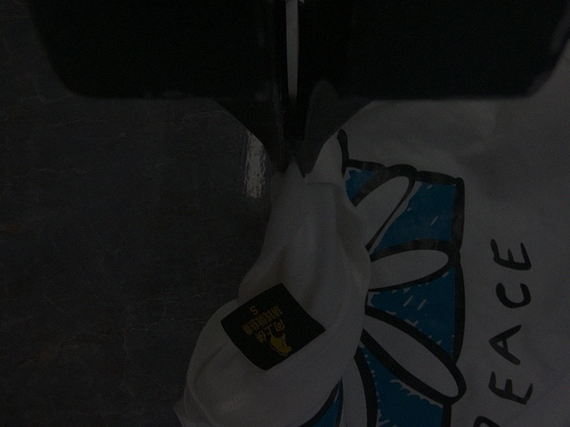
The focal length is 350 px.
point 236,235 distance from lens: 0.261 m
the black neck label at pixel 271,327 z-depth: 0.146 m
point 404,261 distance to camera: 0.253 m
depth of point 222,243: 0.261 m
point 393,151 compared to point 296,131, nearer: point 296,131
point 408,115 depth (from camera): 0.258 m
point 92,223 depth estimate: 0.267 m
